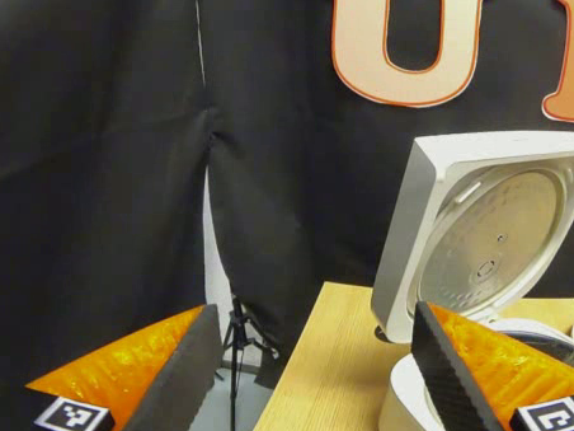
The spot at pixel column 285, row 192 has a depth from the camera of 93.7 cm.
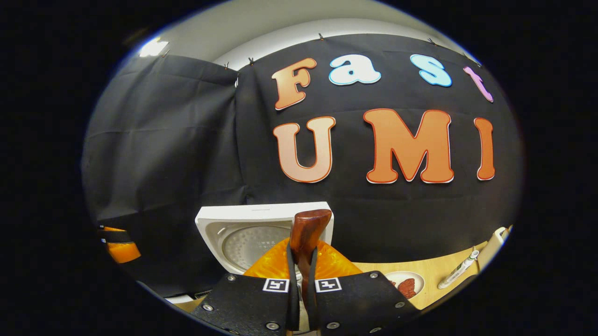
The spot at pixel column 255, row 192 has a depth from the camera of 82.5 cm.
